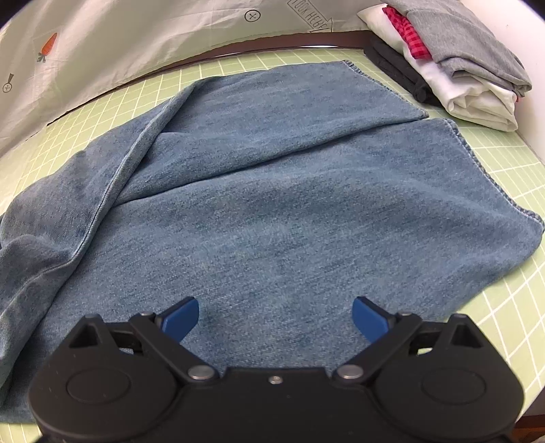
depth at pixel (335, 332)	14.5 centimeters
range to pixel (255, 73)	33.2 centimeters
measured depth of pixel (444, 222)	18.2 centimeters
nearer the camera, pixel (111, 228) or pixel (267, 344)	pixel (267, 344)
